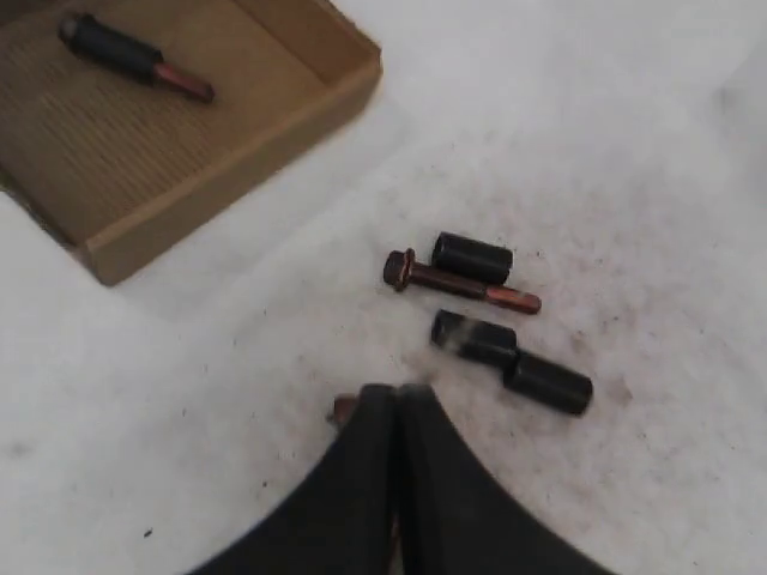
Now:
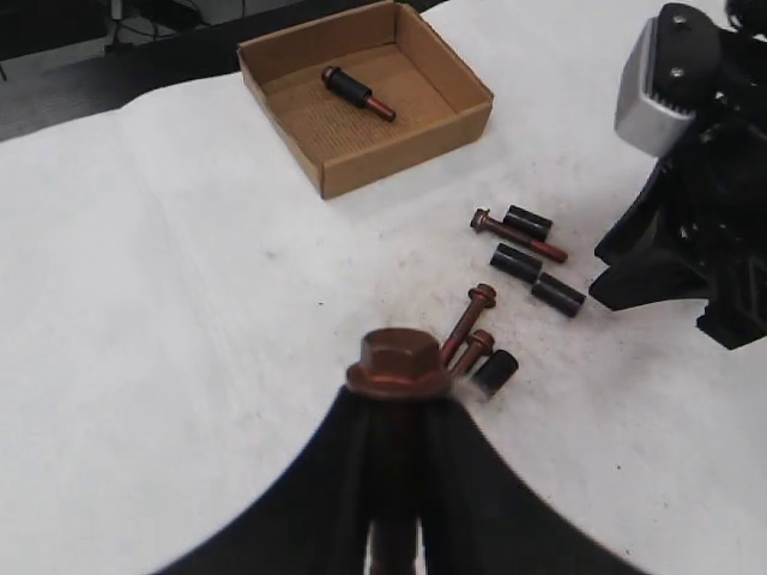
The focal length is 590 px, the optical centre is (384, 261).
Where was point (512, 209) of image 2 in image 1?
[447, 240]
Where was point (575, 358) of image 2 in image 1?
[594, 488]
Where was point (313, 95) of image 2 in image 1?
[47, 69]
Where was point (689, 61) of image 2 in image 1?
out of view
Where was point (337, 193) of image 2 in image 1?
[130, 271]
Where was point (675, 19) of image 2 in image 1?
out of view
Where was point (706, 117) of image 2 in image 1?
out of view
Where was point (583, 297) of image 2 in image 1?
[590, 383]
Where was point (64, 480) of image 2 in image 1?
out of view
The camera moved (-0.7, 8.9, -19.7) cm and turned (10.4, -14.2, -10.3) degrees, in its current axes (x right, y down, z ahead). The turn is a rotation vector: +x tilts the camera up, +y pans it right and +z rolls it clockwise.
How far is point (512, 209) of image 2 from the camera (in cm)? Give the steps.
In image 1: (447, 240)
Lens distortion: small
Corrected for the turn = (447, 240) rotated by (-10.4, 14.2, 10.3) degrees = (596, 376)
Disparity in y = 376 - 209 = 167 px
Pixels from centre = 376 - 261 = 115 px
Depth = (focal length · move down - pixels from centre · move ahead) / disparity = (590 · 8.9 - 115 · (-19.7)) / 167 = (5251 - (-2265.5)) / 167 = 7516.5 / 167 = 45.0 cm
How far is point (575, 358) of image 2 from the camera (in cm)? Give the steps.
In image 1: (594, 488)
Lens distortion: small
Corrected for the turn = (594, 488) rotated by (-10.4, 14.2, 10.3) degrees = (745, 723)
Disparity in y = 723 - 358 = 365 px
Pixels from centre = 723 - 261 = 462 px
Depth = (focal length · move down - pixels from centre · move ahead) / disparity = (590 · 8.9 - 462 · (-19.7)) / 365 = (5251 - (-9101.4)) / 365 = 14352.4 / 365 = 39.3 cm
